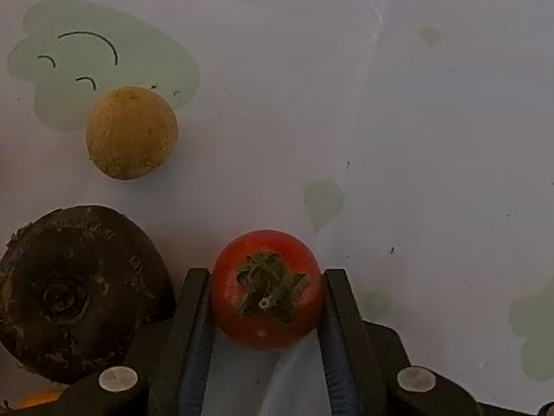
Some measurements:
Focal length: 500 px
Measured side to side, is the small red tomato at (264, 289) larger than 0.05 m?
no
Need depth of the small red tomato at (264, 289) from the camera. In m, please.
0.101
